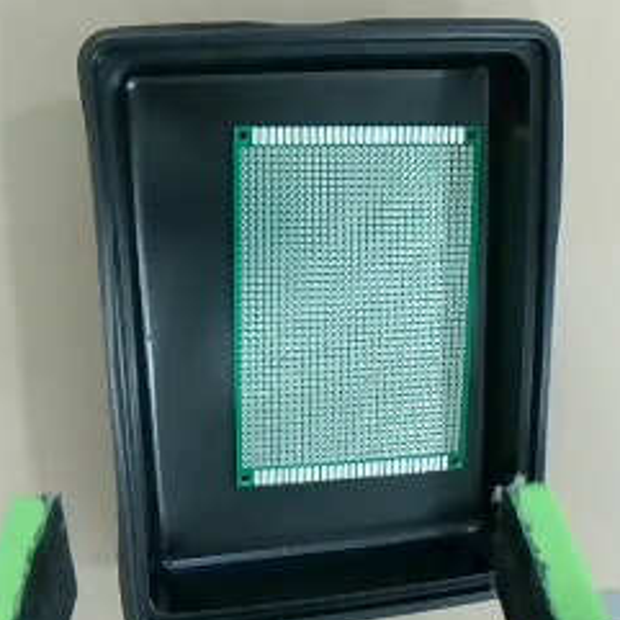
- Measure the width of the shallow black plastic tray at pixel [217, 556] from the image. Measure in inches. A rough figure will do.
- 5 in, roughly.
